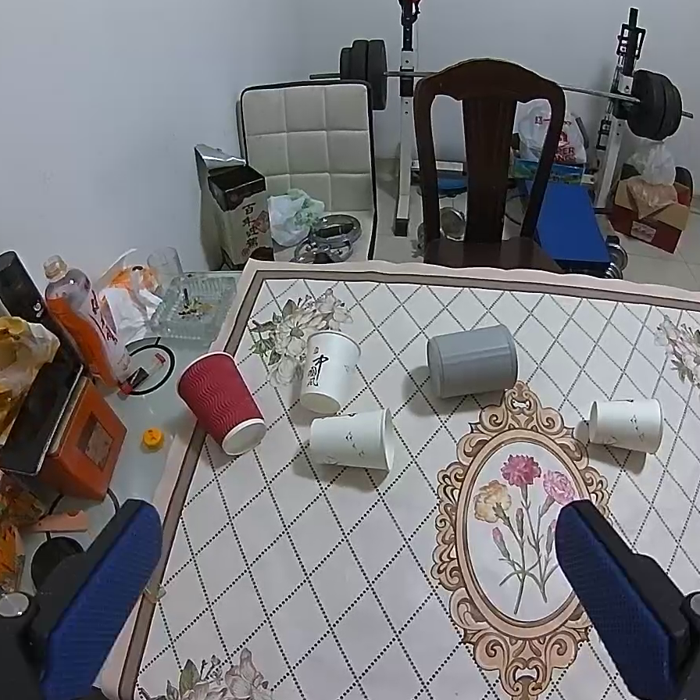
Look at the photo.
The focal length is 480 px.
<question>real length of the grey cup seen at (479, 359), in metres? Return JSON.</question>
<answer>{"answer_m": 0.111}</answer>
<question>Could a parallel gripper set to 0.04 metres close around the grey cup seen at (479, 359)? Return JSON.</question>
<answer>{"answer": false}</answer>
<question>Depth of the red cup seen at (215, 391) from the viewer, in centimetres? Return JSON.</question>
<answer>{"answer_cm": 56.7}</answer>
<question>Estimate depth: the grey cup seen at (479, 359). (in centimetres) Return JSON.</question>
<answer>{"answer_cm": 57.5}</answer>
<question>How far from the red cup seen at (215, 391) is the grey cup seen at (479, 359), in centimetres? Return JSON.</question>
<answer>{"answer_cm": 32.5}</answer>
